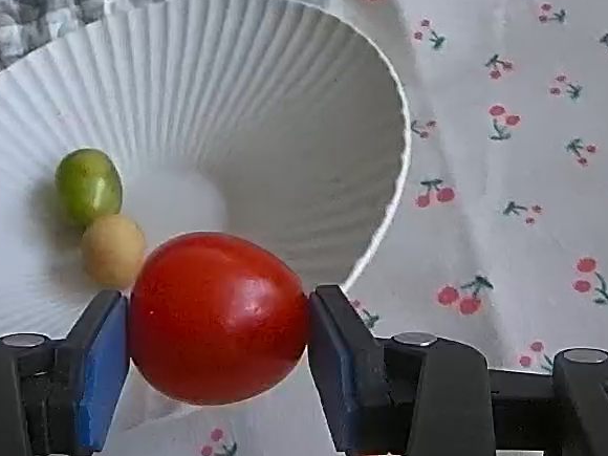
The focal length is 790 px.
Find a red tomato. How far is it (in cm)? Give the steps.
Location: (216, 318)
Edge pixels: (218, 233), (218, 404)
Size in pixels = 404 - 233 = 171 px
Real size ~ 3.1 cm
Depth = focal length * real size / size in pixels = 790 * 3.1 / 171 = 14.3 cm
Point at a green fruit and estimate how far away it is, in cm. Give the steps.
Location: (88, 180)
Edge pixels: (59, 199), (117, 172)
Size in pixels = sqrt((117 - 59)**2 + (199 - 172)**2) = 64 px
Real size ~ 2.5 cm
Depth = focal length * real size / size in pixels = 790 * 2.5 / 64 = 30.9 cm
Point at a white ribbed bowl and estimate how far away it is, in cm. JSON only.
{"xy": [245, 114], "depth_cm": 31.6}
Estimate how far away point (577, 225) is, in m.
0.244
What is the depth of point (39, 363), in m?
0.097
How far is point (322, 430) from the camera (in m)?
0.222
